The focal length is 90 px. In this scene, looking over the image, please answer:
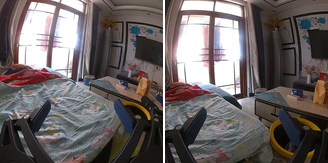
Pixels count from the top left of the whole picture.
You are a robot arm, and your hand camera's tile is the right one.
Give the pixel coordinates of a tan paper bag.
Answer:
(321, 94)

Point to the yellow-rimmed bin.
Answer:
(273, 135)

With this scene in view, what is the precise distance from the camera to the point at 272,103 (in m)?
0.91

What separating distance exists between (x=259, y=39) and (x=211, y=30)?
1.21 m

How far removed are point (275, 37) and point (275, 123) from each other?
2391 mm

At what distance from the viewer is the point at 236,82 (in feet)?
7.57

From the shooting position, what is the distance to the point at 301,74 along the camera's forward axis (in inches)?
82.53

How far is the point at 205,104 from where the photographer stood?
0.51 metres

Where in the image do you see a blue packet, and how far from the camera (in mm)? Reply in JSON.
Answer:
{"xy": [297, 92], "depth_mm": 1003}

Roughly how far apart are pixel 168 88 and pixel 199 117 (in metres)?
1.41

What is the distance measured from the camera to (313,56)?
66.10 inches

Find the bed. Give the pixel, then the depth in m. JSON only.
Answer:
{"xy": [221, 122], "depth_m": 0.343}

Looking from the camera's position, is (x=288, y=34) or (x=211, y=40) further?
(x=288, y=34)

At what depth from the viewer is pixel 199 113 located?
0.09 meters

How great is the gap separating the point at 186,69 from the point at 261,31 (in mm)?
2120

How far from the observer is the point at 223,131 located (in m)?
0.28

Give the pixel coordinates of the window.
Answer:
(208, 54)

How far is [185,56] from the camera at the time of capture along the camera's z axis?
1.46 metres

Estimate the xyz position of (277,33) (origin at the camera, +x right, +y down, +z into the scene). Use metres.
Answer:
(0.892, -1.356, 2.152)

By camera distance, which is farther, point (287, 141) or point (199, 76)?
point (199, 76)

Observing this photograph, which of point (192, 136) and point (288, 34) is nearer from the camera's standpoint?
point (192, 136)

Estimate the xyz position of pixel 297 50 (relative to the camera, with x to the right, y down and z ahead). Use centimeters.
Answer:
(143.0, -86.7, 208.6)

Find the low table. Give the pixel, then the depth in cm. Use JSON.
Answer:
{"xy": [272, 94], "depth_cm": 113.5}
